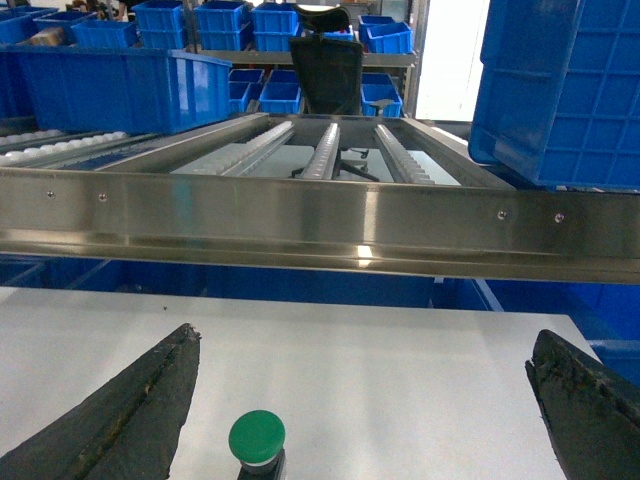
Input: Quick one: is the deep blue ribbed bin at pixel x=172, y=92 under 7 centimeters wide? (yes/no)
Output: no
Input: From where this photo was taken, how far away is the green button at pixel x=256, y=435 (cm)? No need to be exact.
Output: 27 centimeters
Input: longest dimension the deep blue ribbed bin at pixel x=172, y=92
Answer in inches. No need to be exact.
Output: 19 inches
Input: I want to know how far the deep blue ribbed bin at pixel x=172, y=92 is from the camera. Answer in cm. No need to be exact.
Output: 88 centimeters
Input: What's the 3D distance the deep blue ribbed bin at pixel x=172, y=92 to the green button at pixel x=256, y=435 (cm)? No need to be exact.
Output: 82 centimeters
